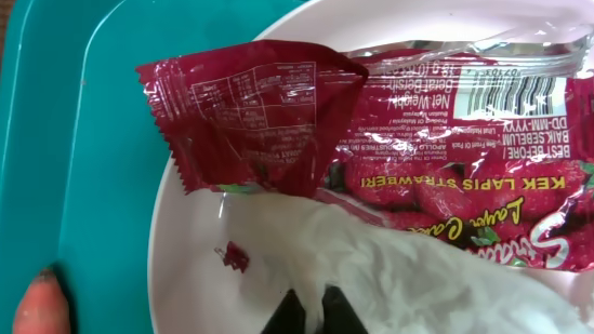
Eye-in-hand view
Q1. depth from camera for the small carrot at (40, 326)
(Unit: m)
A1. 0.117

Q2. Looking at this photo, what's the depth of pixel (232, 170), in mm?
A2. 102

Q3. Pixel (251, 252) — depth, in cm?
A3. 11.0

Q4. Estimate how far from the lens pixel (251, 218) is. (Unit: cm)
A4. 11.1

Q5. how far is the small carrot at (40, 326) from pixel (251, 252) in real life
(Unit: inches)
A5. 2.9

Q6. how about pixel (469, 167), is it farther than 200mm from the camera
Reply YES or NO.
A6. NO

